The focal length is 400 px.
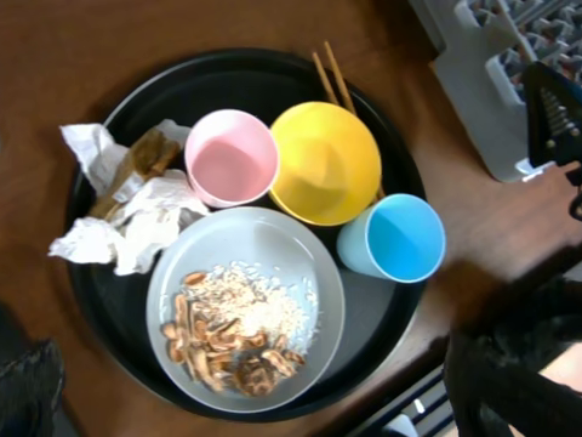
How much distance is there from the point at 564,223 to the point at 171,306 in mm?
493

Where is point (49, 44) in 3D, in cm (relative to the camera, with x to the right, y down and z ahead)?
(-23.8, -17.1, 36.5)

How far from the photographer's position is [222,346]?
0.355 m

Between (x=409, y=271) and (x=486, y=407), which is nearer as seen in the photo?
(x=486, y=407)

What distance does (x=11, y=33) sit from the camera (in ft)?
1.165

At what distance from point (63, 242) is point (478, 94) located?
1.493ft

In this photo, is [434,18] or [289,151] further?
[434,18]

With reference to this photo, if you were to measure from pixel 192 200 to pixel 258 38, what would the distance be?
216 millimetres

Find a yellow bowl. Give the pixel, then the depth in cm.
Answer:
(326, 163), 42.8 cm

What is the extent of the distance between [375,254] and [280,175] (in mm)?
128

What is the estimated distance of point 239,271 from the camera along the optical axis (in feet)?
1.243

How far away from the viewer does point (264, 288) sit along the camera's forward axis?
0.385m

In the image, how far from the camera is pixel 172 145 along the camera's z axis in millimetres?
358

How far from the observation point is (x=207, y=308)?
0.359 m

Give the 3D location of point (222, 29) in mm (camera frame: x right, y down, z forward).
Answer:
(-76, -206, 425)

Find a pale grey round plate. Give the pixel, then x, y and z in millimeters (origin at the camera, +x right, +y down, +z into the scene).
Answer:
[326,318], at (35, 100, 397)

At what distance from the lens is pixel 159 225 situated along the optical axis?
1.086 ft

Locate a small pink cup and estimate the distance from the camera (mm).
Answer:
(230,158), 368 mm

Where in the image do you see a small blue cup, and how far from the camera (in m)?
(391, 238), 0.409 m

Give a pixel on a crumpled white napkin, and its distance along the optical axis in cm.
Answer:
[130, 225], 31.4 cm

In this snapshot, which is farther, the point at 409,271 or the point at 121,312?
the point at 409,271

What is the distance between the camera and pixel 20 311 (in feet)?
1.054
